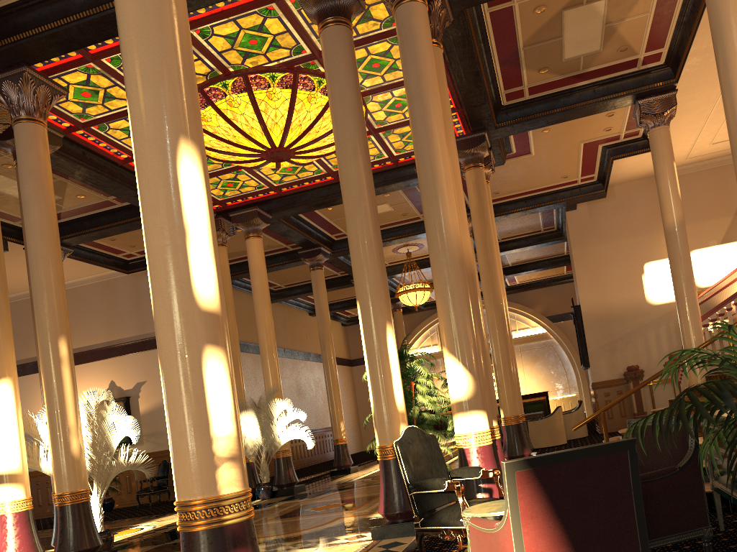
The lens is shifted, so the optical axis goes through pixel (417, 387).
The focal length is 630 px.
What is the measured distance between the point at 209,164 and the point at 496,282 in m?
5.54

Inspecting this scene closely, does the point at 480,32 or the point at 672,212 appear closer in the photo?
the point at 480,32

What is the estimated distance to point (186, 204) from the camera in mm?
3068

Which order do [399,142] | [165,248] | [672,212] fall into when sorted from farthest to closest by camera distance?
[399,142], [672,212], [165,248]

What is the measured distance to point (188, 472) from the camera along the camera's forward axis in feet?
9.78

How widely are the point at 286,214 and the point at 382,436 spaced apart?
8.62 metres

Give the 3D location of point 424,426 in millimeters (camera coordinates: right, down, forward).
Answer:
(78, 435, 6931)

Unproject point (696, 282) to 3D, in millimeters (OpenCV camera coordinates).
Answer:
(6860, -2609, 15490)

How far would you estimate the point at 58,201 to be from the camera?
11.7 m

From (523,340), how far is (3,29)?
2275cm

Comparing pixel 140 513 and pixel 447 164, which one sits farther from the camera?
pixel 140 513

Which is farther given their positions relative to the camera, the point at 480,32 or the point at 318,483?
the point at 318,483

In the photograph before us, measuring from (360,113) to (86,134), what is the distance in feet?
17.8

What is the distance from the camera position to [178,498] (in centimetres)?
302

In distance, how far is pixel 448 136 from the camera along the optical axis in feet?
23.3

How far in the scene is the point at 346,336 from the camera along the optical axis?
29399 millimetres

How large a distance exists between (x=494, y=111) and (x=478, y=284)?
5330mm

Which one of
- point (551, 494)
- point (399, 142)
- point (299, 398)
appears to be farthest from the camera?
point (299, 398)

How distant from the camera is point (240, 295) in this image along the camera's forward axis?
19.9 m

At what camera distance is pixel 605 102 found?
10500mm

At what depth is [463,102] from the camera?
974 cm

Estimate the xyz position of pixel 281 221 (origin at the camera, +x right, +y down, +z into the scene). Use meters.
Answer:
(-3.06, -3.69, 13.86)

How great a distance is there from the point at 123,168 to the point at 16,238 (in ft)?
12.1
